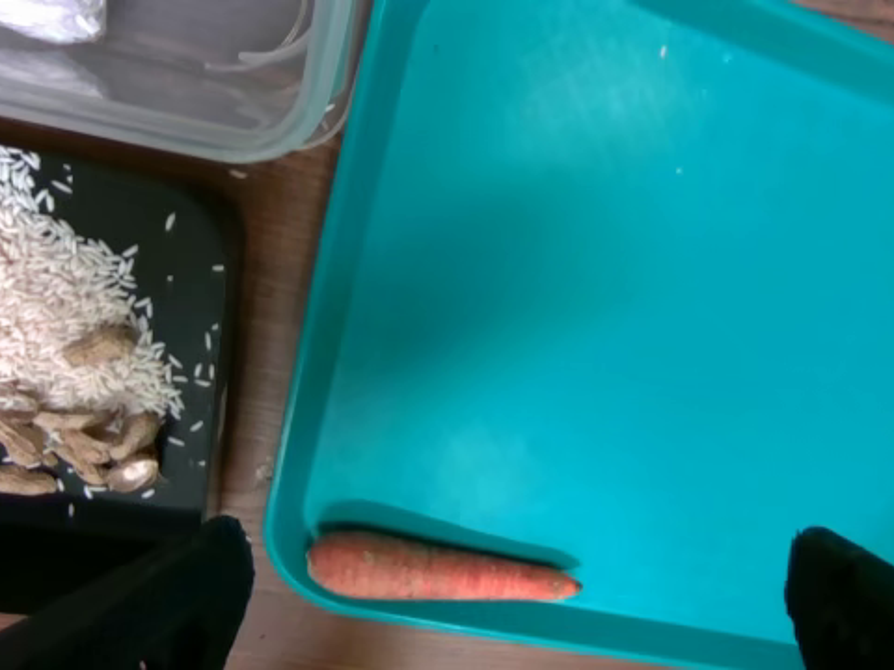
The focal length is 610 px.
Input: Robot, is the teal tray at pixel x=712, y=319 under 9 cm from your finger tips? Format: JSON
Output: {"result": false}
